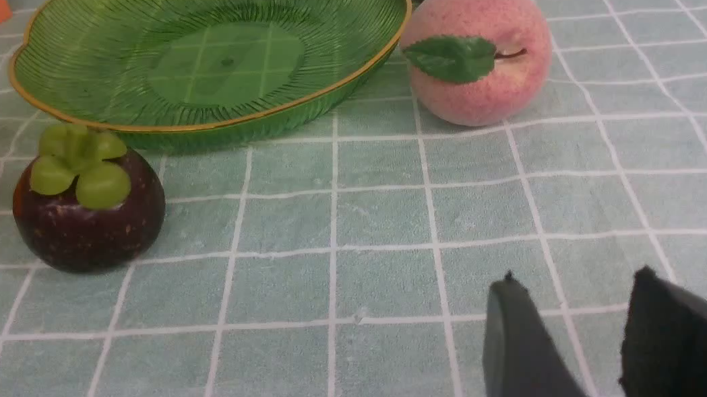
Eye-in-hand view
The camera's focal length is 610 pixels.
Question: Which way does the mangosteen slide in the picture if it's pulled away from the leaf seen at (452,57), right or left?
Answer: Left.

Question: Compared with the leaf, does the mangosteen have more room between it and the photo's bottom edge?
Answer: No.

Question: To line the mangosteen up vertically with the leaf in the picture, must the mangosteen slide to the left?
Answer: No.

